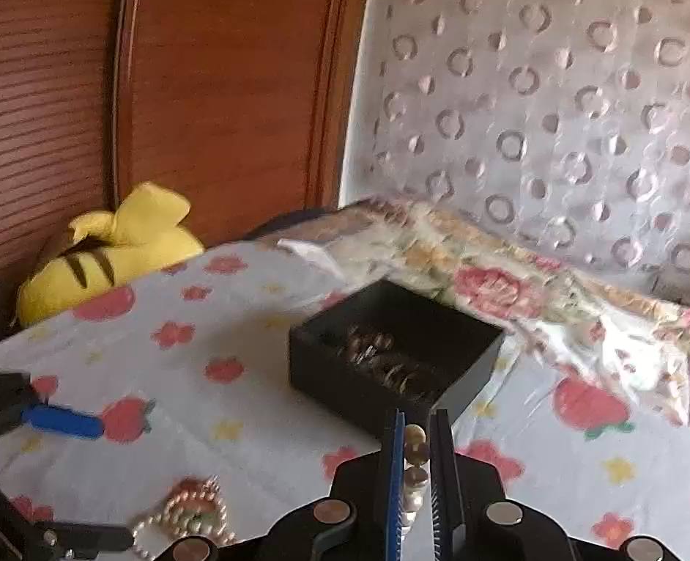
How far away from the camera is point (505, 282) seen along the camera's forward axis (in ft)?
3.889

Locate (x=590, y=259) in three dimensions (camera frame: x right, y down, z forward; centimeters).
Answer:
(113.9, -11.5, 189.5)

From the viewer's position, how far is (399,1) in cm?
199.5

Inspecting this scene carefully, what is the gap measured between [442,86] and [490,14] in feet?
1.451

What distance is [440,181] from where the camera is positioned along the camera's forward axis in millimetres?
2217

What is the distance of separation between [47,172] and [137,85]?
0.258 metres

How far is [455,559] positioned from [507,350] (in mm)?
385

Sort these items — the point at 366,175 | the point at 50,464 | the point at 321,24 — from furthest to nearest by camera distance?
1. the point at 366,175
2. the point at 321,24
3. the point at 50,464

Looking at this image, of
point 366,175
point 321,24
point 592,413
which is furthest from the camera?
point 366,175

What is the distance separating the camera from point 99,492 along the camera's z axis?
246mm

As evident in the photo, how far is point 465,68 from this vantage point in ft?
6.366

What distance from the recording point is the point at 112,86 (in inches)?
31.34

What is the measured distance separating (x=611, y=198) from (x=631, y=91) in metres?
0.507

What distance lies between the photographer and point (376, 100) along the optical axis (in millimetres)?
2266

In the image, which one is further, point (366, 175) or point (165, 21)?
point (366, 175)

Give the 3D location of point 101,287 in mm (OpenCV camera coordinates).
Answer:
(-413, 4, 682)

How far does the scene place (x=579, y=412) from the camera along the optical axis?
0.343 metres

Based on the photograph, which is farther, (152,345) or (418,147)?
(418,147)

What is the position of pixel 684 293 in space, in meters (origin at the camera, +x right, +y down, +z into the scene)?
(1.535, 0.036, 1.636)

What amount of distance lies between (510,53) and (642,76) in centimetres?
61.6

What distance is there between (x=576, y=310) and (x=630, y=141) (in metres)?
1.085

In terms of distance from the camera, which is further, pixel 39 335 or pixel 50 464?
pixel 39 335

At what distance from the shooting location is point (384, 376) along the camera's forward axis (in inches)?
13.82
